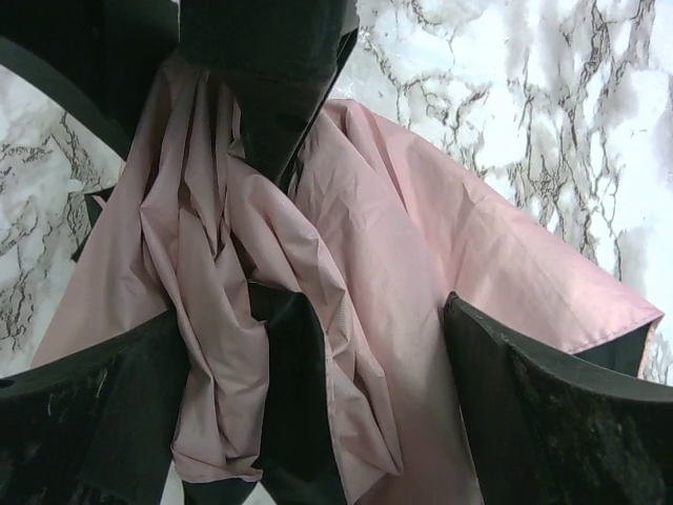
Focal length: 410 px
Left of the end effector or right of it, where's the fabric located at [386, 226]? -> right
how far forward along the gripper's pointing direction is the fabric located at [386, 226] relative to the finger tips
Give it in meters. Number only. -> 0.017
